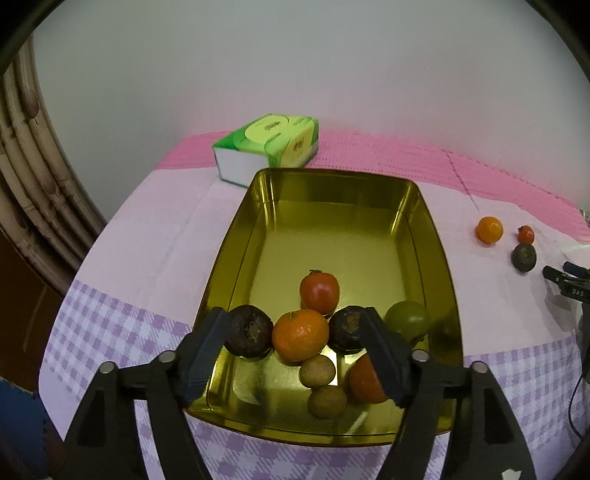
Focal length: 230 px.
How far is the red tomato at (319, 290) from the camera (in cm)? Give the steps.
Actual span ~ 3.2 cm
Edges: (300, 283), (339, 299)
Span in pixels = sqrt((339 - 300)**2 + (299 - 283)**2) = 42 px
Distance from the camera = focal length * actual span / span in pixels = 230 * 3.2 / 42 = 17.5 cm
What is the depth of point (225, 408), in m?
0.137
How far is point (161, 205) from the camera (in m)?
0.289
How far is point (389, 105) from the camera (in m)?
0.330
